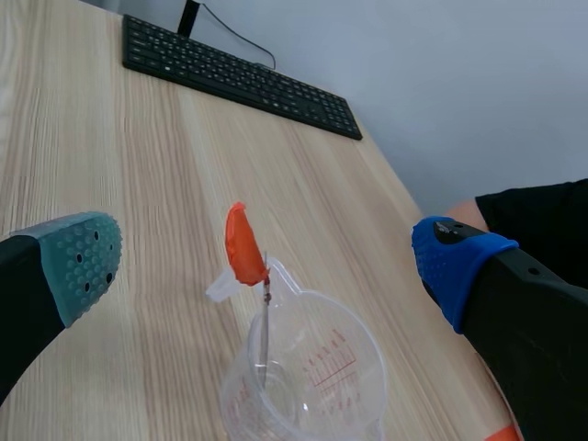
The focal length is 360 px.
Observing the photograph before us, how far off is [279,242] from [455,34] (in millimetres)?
547

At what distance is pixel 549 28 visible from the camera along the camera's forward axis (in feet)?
1.99

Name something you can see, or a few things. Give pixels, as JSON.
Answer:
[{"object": "clear measuring cup", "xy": [307, 380]}]

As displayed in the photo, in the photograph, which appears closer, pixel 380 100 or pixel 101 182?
pixel 101 182

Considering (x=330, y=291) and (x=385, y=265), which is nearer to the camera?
(x=330, y=291)

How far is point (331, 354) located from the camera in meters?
0.26

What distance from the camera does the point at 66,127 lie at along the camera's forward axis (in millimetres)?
341

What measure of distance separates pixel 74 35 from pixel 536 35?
71.9 centimetres

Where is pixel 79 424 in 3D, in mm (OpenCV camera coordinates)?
(-126, 119, 204)

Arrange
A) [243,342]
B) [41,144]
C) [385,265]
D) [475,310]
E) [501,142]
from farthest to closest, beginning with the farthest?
1. [501,142]
2. [385,265]
3. [41,144]
4. [243,342]
5. [475,310]

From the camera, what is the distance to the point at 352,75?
0.75m

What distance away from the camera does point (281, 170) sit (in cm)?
48.1

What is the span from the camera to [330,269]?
0.40 meters

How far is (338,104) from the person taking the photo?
2.302ft

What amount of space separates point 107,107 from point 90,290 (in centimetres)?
35.7

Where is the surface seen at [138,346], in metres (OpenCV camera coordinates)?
(-0.112, 0.089, 0.247)

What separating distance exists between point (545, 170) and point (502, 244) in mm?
787

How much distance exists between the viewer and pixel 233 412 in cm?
22.5
